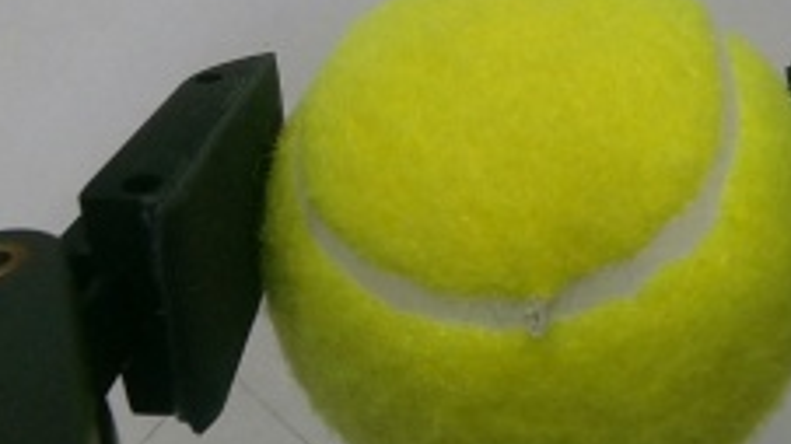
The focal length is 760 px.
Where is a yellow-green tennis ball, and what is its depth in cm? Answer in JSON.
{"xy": [547, 215], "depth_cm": 7.6}
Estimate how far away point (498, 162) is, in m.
0.078
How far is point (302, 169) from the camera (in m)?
0.089
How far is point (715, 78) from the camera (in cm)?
8.7
